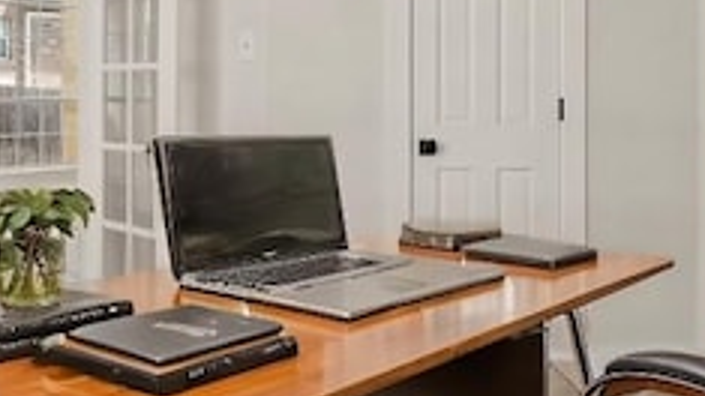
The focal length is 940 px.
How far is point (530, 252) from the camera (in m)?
2.420
